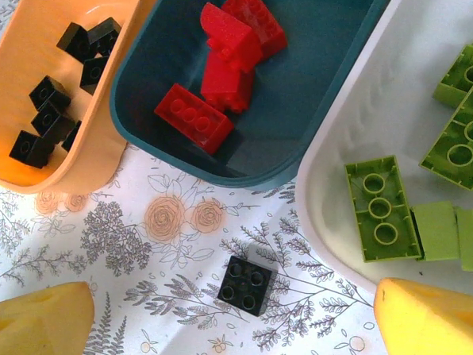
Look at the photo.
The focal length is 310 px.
Which side, left or right, should the arm veer to deliberately nudge the white container at pixel (383, 114)? Right.
Which way, left or right, should a helper shove the translucent lime-green lego at pixel (376, 190), as seen by the camera, so the gap between it and the gripper grows? Right.
